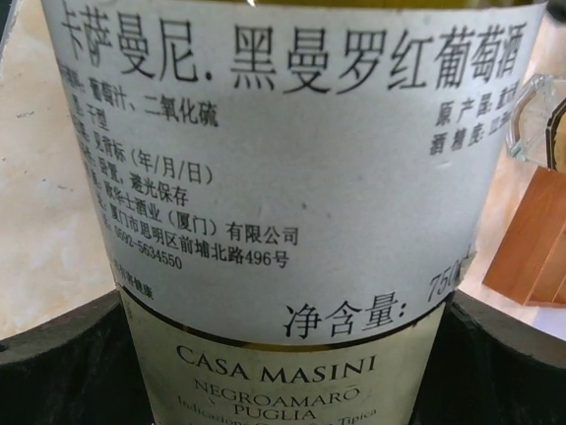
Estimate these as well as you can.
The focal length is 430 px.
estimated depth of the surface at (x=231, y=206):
5.2 centimeters
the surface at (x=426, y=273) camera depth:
6.3 centimeters
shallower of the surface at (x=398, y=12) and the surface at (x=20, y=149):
the surface at (x=398, y=12)
